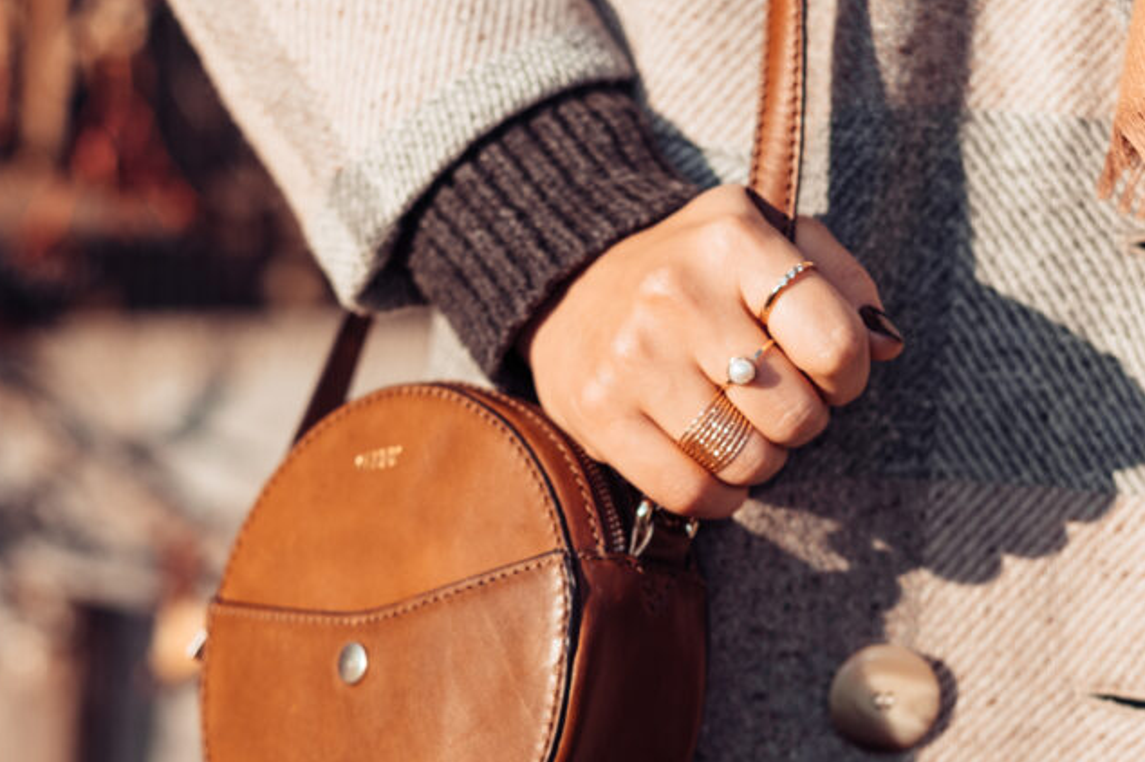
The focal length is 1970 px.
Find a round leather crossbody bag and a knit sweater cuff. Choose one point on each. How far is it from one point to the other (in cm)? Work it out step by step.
Round leather crossbody bag: pixel (446, 679), depth ≈ 54.1 cm
Knit sweater cuff: pixel (535, 217), depth ≈ 55.8 cm
Gap in the image plane ≈ 13.1 cm
Depth gap = 55.8 − 54.1 = 1.7 cm
Distance = √(gap in the image plane² + depth gap²) = √(13.1² + 1.7²) = 13.2 cm
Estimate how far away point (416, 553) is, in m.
0.558
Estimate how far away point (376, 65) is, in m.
0.590
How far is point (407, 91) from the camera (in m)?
0.585
